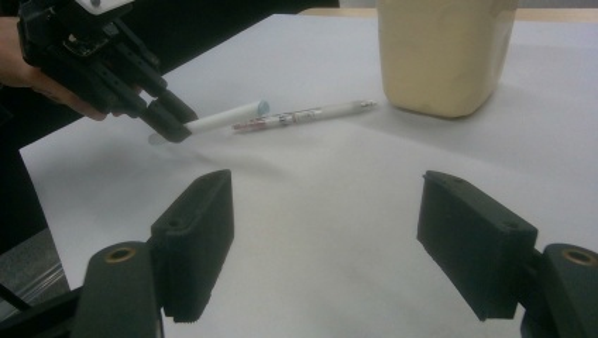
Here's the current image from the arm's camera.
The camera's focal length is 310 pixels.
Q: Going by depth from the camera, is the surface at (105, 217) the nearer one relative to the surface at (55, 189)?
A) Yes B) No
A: A
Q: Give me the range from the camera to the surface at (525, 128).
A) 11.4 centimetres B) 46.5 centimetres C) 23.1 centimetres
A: C
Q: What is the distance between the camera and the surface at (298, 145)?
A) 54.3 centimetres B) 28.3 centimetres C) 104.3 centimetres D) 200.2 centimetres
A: B
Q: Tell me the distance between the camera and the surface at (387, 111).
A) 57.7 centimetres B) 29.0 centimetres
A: B
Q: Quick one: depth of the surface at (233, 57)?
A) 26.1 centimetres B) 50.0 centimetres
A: B
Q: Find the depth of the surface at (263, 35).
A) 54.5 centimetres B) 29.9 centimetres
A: A
